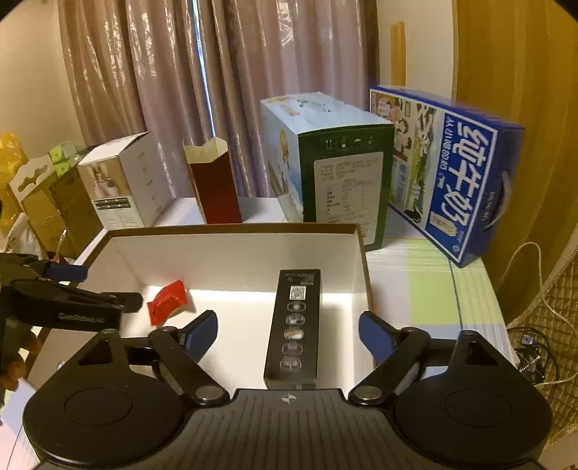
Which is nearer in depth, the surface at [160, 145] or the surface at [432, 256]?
The surface at [432, 256]
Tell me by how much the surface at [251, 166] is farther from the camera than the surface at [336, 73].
36.3 cm
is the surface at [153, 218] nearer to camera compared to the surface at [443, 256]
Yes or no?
No
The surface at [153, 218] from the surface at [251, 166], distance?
95.7 cm
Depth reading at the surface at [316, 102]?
38.9 cm
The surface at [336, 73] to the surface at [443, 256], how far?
105.1 cm
